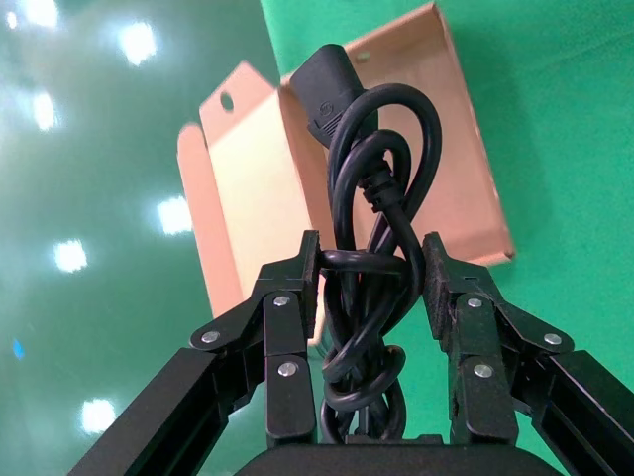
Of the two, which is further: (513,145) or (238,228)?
(238,228)

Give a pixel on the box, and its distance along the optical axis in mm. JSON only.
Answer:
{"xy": [467, 187], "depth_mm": 409}

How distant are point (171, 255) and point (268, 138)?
8.84 inches

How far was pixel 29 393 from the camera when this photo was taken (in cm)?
77.9

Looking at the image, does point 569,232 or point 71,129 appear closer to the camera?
point 569,232

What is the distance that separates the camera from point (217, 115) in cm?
54.0

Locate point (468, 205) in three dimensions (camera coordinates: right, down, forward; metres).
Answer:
(0.147, -0.031, 0.409)

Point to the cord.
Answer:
[379, 187]

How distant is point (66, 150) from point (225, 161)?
12.68 inches

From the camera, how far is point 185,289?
593mm

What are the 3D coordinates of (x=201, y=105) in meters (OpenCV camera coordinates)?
(-0.145, -0.168, 0.560)

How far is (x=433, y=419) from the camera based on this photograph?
0.437 meters

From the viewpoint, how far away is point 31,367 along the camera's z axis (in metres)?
0.773

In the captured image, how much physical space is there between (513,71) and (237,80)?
1.015 ft

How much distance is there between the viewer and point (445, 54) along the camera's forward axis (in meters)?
0.412

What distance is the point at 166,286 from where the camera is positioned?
0.610m

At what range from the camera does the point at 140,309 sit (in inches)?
25.10

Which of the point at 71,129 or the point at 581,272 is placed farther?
the point at 71,129

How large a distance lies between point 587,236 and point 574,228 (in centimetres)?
1.3
